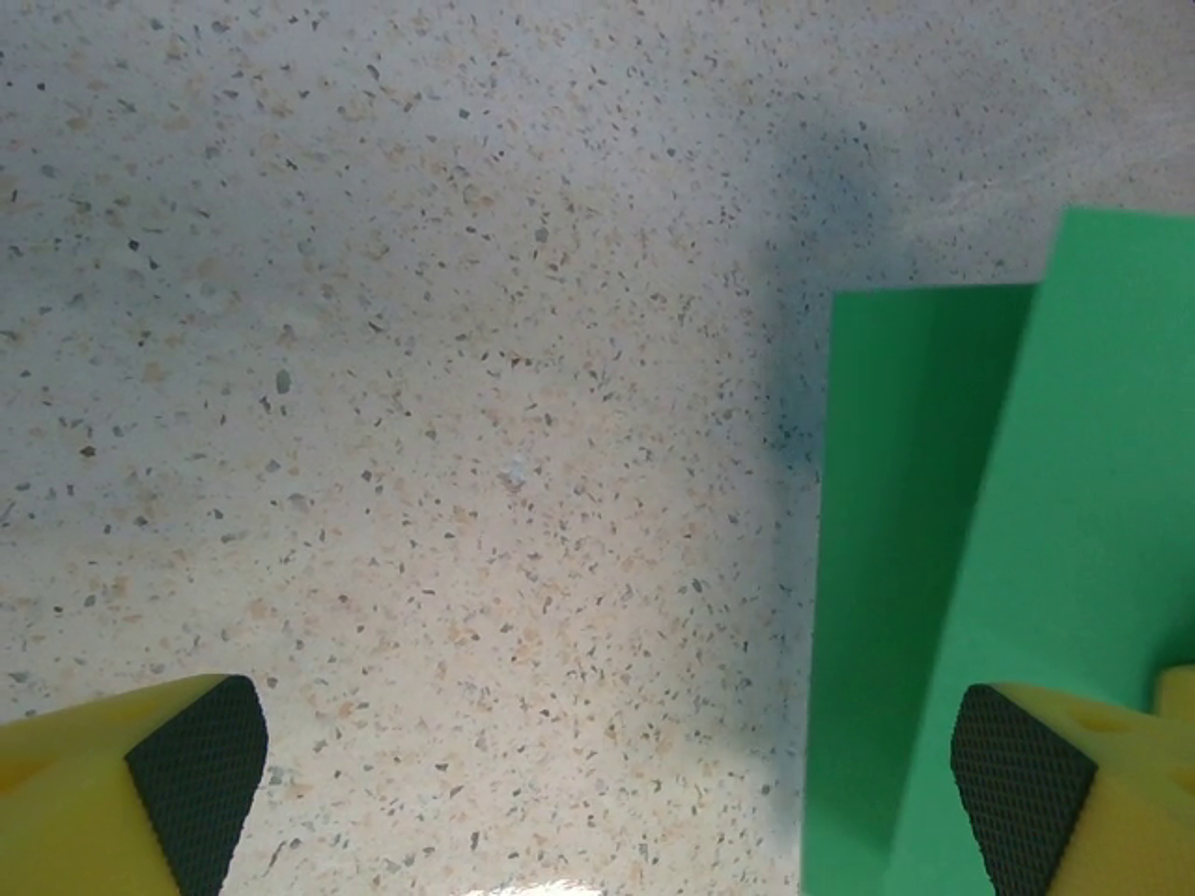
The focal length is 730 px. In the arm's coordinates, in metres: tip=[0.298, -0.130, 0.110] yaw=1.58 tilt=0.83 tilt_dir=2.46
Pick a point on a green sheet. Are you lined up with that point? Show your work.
Green sheet: pixel (1011, 490)
Spot straight below the gripper: (372, 631)
Offset right in the image ≈ 0.114 m
Offset up in the image ≈ 0.034 m
Image right, in the arm's axes = (cos(yaw), sin(yaw)) = (cos(1.58), sin(1.58)) = (-0.009, 1.000)
Image up, in the arm's axes = (-sin(yaw), cos(yaw)) = (-1.000, -0.009)
Move = offset right × image right + offset up × image up = 0.114 × (-0.009, 1.000) + 0.034 × (-1.000, -0.009) = (-0.035, 0.114) m
Target = tip + move = (0.298, -0.130) + (-0.035, 0.114) = (0.263, -0.016) m
Distance to move = √((-0.035)² + 0.114²) = 0.119 m
Lined up (within 0.02 m)? 0.119 ≥ 0.02, so no
